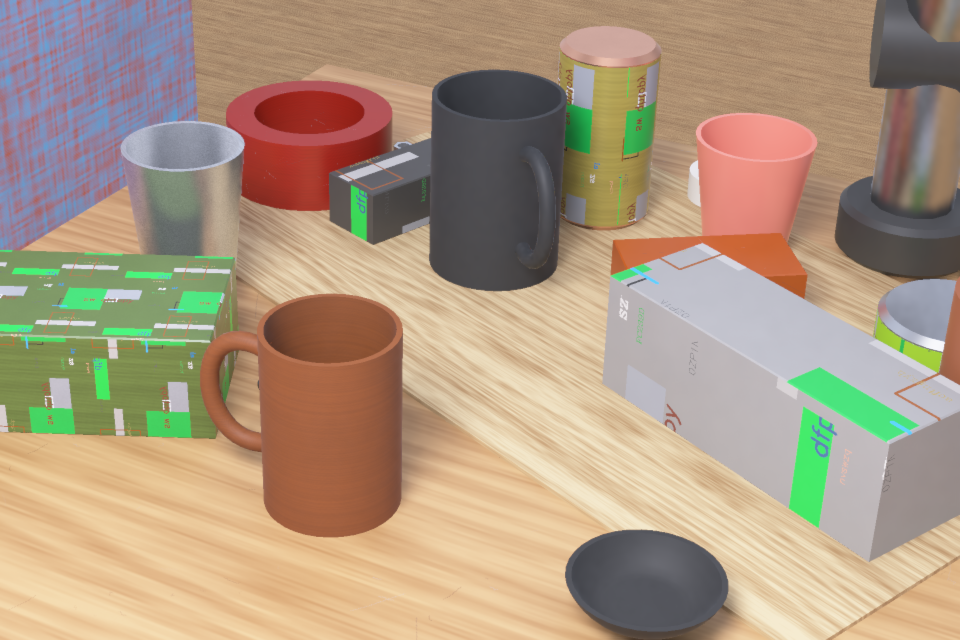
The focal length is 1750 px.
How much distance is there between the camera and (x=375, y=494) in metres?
0.868

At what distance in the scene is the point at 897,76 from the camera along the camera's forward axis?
106.8 centimetres

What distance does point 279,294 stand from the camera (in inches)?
42.46

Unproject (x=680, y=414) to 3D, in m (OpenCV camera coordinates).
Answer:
(0.109, 0.051, 0.947)

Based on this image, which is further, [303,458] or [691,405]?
[691,405]

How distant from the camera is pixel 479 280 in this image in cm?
108.7

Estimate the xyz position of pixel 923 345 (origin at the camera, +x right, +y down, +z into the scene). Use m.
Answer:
(0.250, 0.014, 0.984)

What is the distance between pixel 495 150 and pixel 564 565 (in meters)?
0.291

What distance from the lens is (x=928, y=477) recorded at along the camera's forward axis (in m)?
0.861

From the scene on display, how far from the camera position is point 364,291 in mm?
1085

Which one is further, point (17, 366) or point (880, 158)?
point (880, 158)

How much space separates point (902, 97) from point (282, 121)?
43.2 cm

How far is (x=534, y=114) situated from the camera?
110.8 cm

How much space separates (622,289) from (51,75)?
574 mm

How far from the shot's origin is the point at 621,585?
2.734 ft

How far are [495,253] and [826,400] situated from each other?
284 millimetres

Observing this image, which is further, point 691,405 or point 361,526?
point 691,405
